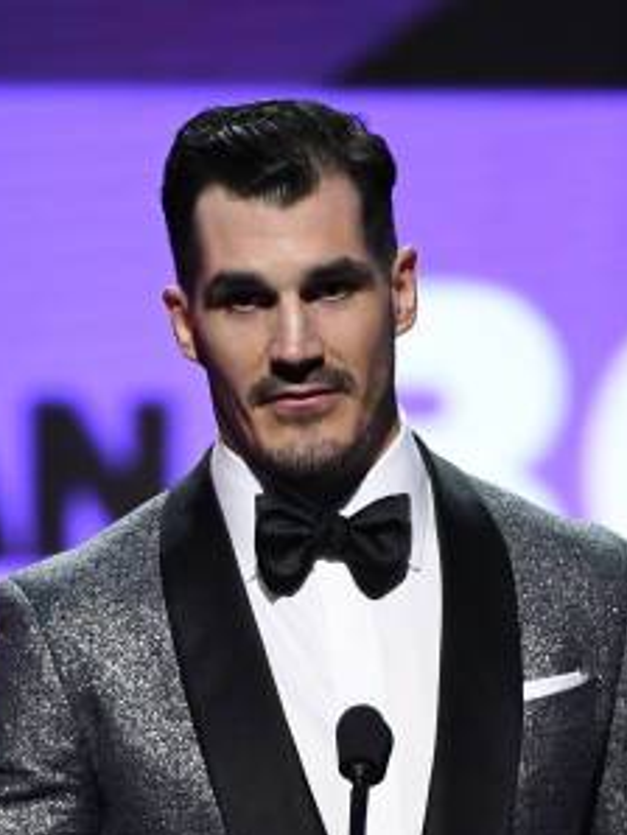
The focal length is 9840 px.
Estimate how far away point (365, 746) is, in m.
6.211
